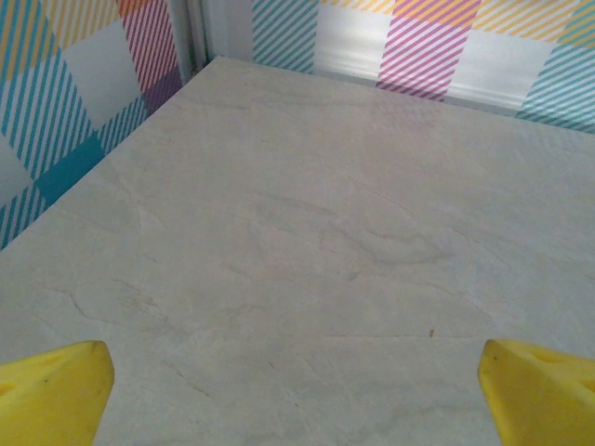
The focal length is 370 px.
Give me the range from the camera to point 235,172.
13 in
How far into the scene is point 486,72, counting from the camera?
17 in
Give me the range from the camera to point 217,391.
8 in
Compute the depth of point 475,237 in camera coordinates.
12 in
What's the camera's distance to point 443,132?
16 in
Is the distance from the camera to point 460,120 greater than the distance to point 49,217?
Yes
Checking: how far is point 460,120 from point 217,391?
15 in
